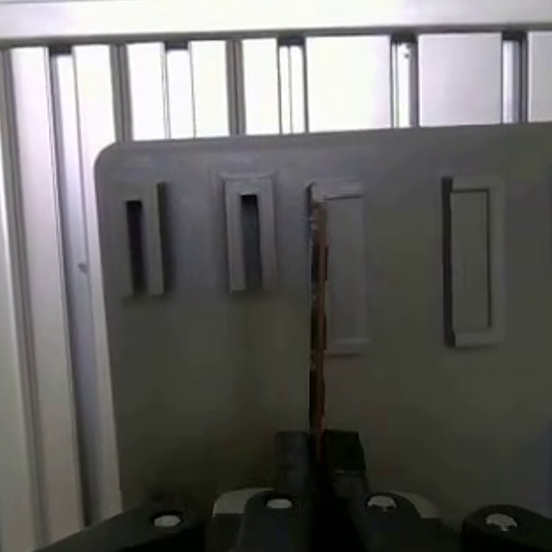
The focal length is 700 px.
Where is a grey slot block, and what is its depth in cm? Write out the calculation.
Location: (473, 199)
Edge pixels: (473, 178), (473, 345)
Apparent size = 345 − 178 = 167 px
Real size ≈ 5.7 cm
Depth = focal length × real size / apparent size = 700 × 5.7 / 167 = 23.9 cm
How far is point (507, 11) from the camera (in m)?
0.241
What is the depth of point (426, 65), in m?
0.242
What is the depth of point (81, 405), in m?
0.254
